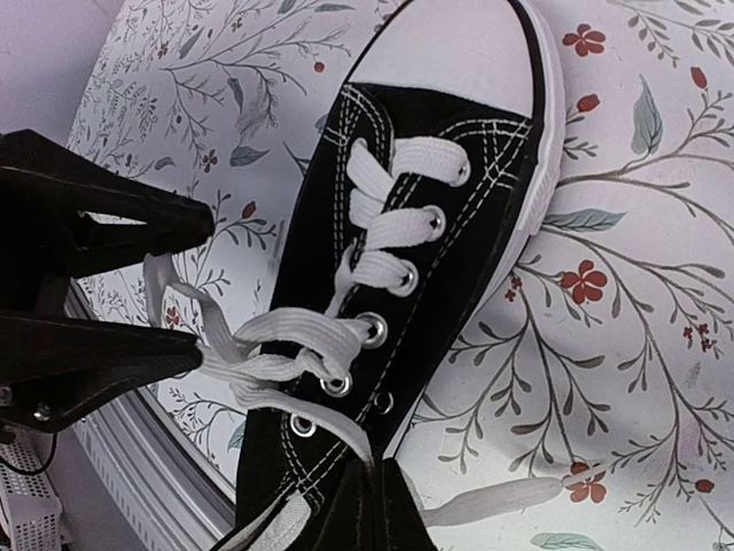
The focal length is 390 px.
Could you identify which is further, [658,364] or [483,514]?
[483,514]

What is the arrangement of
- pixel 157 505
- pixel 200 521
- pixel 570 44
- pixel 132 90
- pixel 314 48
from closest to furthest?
pixel 570 44 → pixel 314 48 → pixel 200 521 → pixel 157 505 → pixel 132 90

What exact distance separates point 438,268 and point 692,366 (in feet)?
0.317

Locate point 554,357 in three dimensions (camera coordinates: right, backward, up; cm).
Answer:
(6.5, -12.5, -2.9)

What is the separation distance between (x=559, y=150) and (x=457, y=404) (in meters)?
0.097

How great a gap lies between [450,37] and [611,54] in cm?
7.1

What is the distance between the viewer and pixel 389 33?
120 millimetres

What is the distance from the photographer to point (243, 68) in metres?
0.215

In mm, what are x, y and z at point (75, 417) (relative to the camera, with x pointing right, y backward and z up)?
(-100, -101, -49)

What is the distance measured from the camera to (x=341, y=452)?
0.340ft

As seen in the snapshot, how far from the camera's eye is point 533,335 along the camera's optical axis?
0.422ft

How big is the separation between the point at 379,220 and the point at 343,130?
47mm

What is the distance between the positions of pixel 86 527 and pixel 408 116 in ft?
2.011

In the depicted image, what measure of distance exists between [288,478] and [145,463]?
20.5 cm

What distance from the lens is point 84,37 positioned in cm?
40.4

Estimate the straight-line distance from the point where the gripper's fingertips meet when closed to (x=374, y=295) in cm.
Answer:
4.7

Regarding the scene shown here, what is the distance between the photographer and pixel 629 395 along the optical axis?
110 millimetres

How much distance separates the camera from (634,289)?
112 millimetres

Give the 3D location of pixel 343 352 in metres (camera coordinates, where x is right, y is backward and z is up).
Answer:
(-0.007, -0.100, -0.021)

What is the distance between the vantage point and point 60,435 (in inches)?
14.97

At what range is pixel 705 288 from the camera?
98 millimetres

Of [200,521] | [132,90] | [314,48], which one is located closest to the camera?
[314,48]

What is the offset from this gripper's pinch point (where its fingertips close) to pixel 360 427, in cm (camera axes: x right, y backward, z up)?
(-0.4, -0.6, 1.1)

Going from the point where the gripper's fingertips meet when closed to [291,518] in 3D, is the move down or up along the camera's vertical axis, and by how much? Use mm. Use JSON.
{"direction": "down", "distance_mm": 36}

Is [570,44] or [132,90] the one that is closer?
[570,44]

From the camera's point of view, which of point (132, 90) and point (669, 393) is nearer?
point (669, 393)

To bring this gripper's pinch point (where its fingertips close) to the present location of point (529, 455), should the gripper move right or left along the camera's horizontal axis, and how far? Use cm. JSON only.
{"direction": "right", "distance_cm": 5.8}
